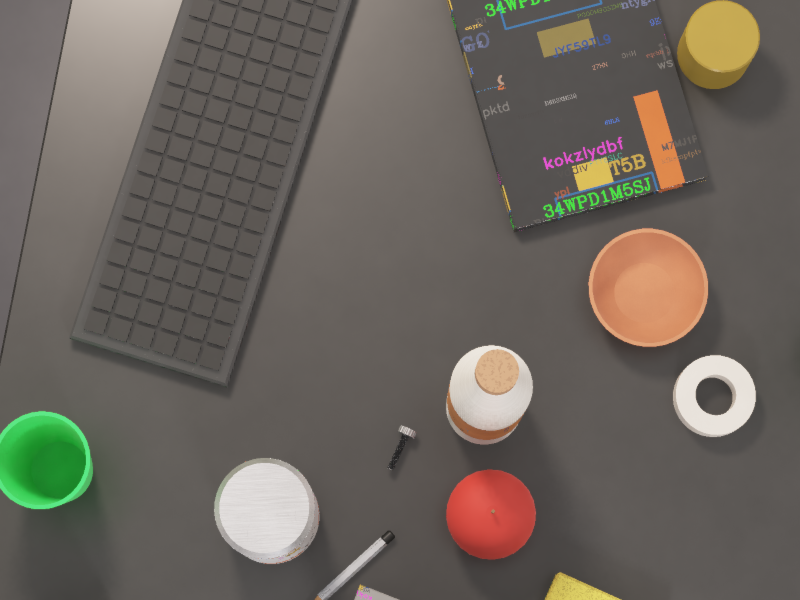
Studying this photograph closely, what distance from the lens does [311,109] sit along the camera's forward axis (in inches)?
70.33

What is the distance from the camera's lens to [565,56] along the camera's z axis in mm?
1792

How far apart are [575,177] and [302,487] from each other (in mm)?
342

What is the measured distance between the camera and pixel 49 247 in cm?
178.3

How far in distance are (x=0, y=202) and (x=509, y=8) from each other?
964 mm

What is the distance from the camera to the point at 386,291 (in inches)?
70.01

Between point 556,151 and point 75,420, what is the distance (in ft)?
1.428

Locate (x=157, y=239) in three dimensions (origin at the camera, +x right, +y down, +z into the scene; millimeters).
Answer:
(-191, -48, 1767)

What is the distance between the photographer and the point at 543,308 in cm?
177.7

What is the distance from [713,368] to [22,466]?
1.776ft

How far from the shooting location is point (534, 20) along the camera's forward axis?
1.796 metres

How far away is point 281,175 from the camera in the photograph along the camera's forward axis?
1.775m

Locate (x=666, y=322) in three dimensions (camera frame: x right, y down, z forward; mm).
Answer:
(210, 18, 1767)

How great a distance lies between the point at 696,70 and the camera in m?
1.771
